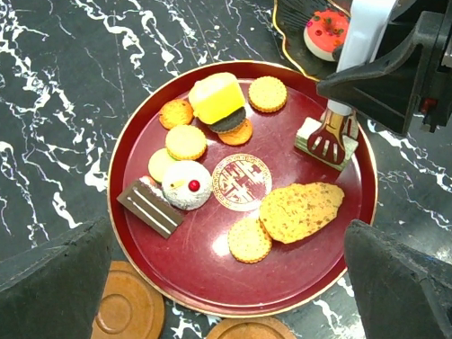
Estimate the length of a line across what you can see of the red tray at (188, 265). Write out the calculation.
Real size: about 29.9 cm
Edge pixels: (149, 98), (331, 284)
Apparent size = sqrt((331 - 149)^2 + (284 - 98)^2) = 260 px
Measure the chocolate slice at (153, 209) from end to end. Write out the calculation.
Real size: about 7.0 cm
Edge pixels: (127, 189), (176, 227)
Apparent size = sqrt((176 - 127)^2 + (227 - 189)^2) = 62 px
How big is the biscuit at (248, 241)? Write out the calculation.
Real size: about 4.7 cm
Edge pixels: (235, 222), (260, 259)
Apparent size = sqrt((260 - 235)^2 + (259 - 222)^2) = 45 px
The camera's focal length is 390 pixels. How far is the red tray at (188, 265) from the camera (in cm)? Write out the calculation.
Distance from the camera = focal length * real size / apparent size = 390 * 29.9 / 260 = 44.9 cm
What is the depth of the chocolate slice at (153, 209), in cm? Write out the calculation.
Distance from the camera = focal length * real size / apparent size = 390 * 7.0 / 62 = 44.0 cm
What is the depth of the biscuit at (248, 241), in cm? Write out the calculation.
Distance from the camera = focal length * real size / apparent size = 390 * 4.7 / 45 = 40.7 cm
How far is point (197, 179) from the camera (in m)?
0.420
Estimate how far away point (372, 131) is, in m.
0.476
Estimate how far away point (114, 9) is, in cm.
55.0
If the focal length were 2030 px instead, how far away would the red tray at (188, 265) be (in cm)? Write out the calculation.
Distance from the camera = focal length * real size / apparent size = 2030 * 29.9 / 260 = 233.4 cm
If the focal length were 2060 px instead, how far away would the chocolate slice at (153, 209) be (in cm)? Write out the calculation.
Distance from the camera = focal length * real size / apparent size = 2060 * 7.0 / 62 = 232.6 cm
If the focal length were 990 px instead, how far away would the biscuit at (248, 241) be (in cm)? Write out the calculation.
Distance from the camera = focal length * real size / apparent size = 990 * 4.7 / 45 = 103.4 cm
